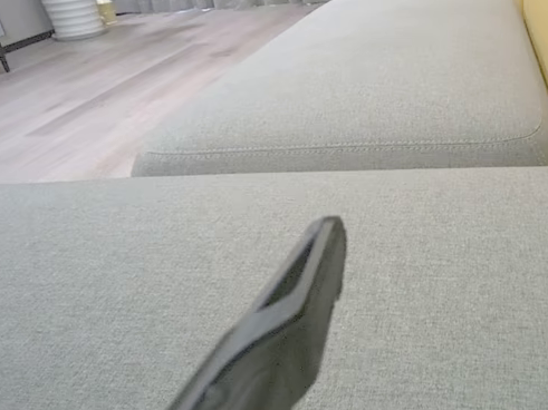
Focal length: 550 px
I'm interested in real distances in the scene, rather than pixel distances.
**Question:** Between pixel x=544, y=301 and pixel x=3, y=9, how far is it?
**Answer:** ~3744 millimetres

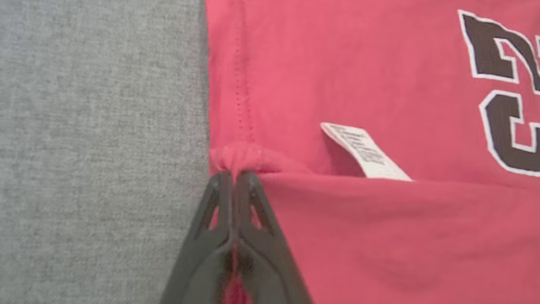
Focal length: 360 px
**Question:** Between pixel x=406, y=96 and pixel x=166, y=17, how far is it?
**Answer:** ~109 millimetres

